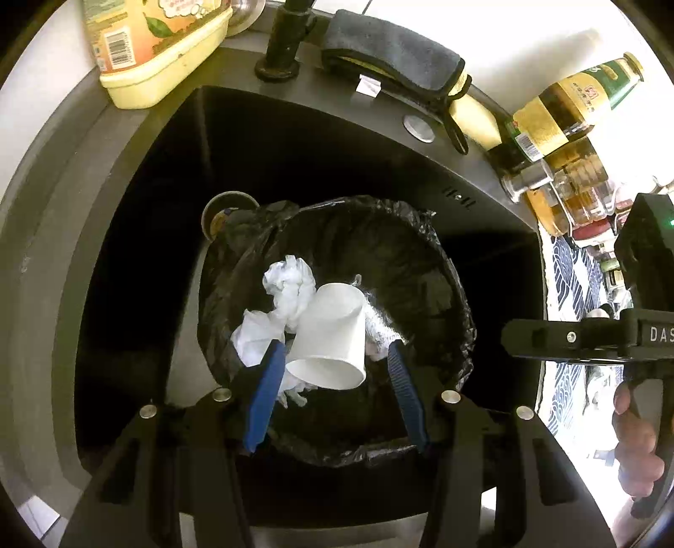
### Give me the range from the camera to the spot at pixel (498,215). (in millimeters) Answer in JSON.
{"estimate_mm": 252}

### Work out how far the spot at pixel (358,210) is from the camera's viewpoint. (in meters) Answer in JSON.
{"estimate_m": 0.241}

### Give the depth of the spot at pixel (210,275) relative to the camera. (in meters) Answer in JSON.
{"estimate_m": 0.184}

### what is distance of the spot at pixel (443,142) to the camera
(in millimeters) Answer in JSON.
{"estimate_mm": 222}

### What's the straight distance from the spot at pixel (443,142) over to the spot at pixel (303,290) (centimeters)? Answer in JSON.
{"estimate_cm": 21.2}

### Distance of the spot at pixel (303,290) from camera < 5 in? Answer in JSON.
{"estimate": false}

